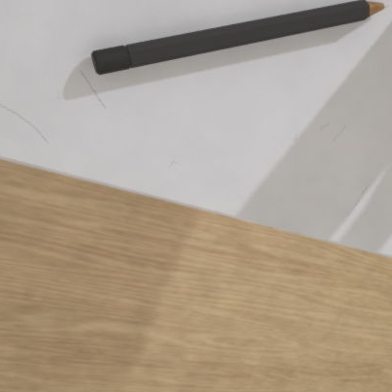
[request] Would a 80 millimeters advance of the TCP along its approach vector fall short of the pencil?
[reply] yes
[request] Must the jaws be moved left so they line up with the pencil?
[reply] yes
